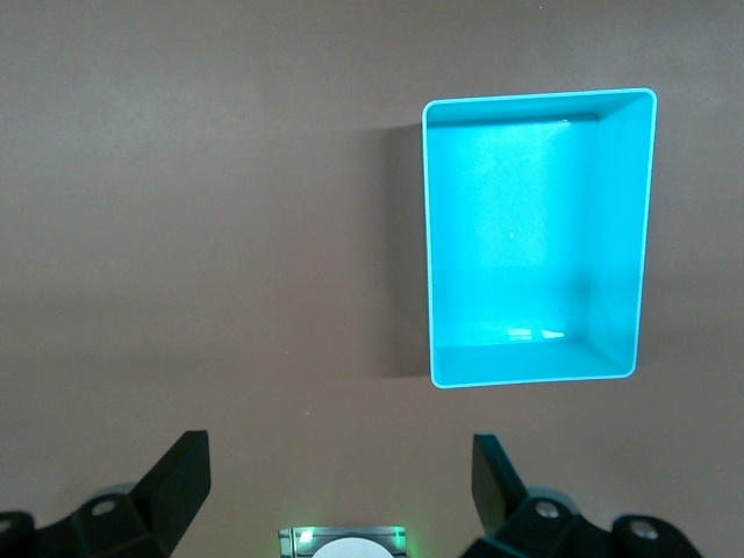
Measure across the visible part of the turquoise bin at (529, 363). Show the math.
Physical span ≈ 25.1 cm
Edges: (427, 242), (645, 234)
Apparent span = √((645 − 427)² + (242 − 234)²) = 218 px
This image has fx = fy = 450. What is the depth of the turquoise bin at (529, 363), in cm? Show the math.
Distance from the camera = focal length × physical span / apparent span = 450 × 25.1 / 218 = 51.8 cm
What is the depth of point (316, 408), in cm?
64.5
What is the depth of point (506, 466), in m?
0.124
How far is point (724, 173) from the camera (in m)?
0.573
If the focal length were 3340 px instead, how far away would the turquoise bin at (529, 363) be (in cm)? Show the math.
Distance from the camera = focal length × physical span / apparent span = 3340 × 25.1 / 218 = 384.6 cm
